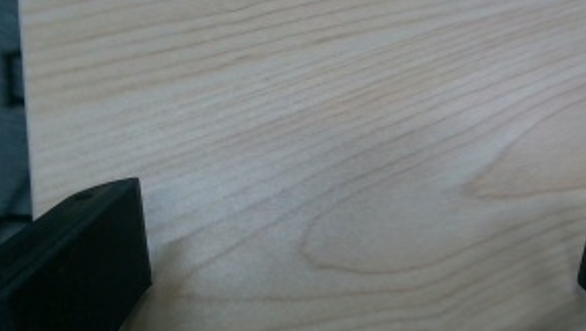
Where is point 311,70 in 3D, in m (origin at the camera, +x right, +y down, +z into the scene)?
(0.006, -0.030, 0.140)

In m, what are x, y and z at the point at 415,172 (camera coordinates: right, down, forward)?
(0.035, 0.002, 0.126)

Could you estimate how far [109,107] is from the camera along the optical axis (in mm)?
135

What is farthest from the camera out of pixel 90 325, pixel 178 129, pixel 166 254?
pixel 178 129

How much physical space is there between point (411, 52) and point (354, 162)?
0.04 metres

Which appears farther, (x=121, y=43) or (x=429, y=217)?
(x=121, y=43)

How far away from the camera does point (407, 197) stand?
12.3 centimetres

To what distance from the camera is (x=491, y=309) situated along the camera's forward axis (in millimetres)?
110

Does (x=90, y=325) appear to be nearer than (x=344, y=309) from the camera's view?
Yes

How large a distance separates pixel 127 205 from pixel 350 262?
58 mm

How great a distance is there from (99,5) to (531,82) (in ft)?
0.46

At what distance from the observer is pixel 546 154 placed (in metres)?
0.13

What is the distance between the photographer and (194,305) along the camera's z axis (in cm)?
10.6

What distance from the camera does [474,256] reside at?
11.6 cm

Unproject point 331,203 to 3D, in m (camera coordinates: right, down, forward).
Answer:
(0.011, 0.011, 0.123)

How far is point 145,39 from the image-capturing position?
0.14 meters

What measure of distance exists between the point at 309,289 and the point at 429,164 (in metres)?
0.05

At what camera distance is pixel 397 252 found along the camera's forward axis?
0.12 m

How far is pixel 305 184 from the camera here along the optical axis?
12.5 cm

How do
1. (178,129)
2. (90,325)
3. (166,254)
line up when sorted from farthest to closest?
(178,129) → (166,254) → (90,325)

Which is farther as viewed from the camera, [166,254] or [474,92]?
[474,92]
